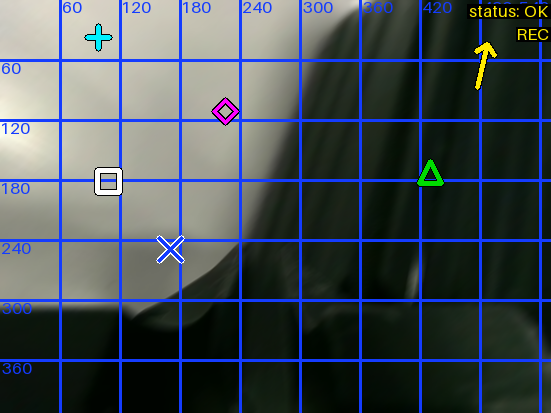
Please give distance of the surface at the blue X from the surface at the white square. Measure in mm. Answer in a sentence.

They're about 55 mm apart.

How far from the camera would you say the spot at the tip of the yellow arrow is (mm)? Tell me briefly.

Maybe 162 mm.

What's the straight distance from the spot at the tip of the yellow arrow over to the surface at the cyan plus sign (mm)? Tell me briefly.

Looks like 196 mm.

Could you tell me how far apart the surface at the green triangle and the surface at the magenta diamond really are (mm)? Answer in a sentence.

My estimate is 140 mm.

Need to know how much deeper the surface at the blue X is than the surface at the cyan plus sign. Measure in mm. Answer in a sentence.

The surface at the blue X is farther by 38 mm.

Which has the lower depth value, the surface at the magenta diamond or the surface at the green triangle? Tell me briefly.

The surface at the green triangle, it seems.

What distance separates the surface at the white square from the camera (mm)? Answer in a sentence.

That's 183 mm.

